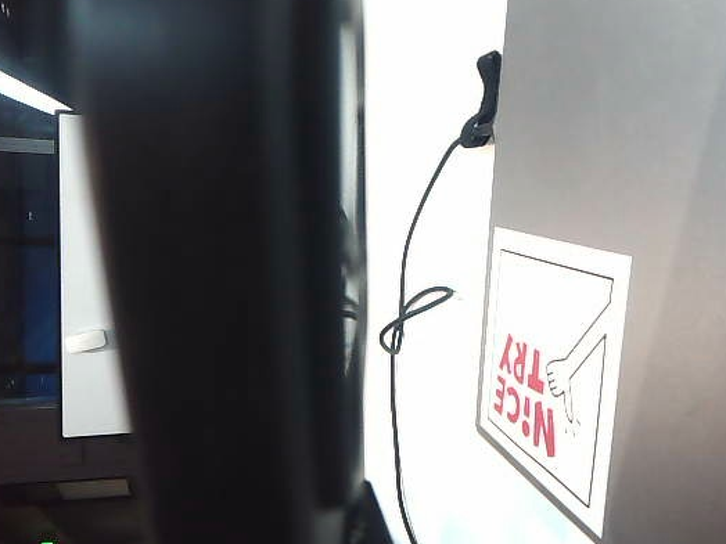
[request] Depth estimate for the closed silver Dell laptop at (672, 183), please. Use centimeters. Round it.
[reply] 17 cm from the camera.
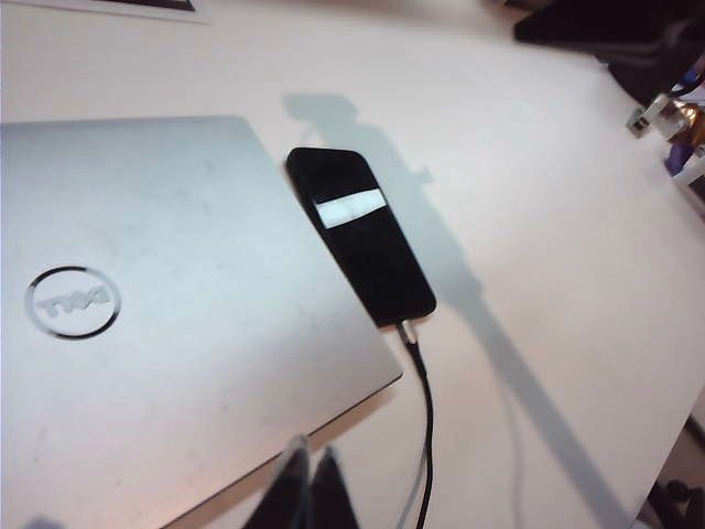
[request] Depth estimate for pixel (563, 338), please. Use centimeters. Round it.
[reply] 48 cm from the camera.
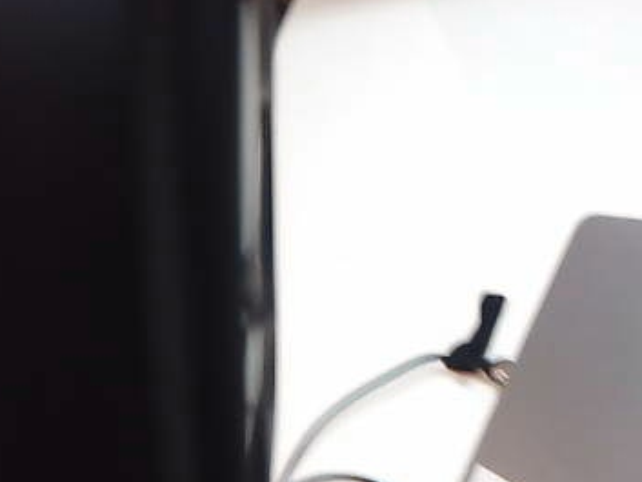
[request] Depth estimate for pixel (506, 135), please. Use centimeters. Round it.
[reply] 51 cm from the camera.
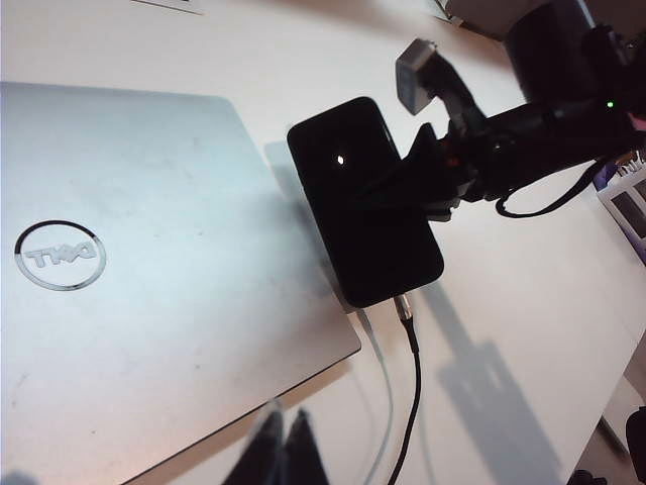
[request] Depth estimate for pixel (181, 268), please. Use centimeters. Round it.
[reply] 27 cm from the camera.
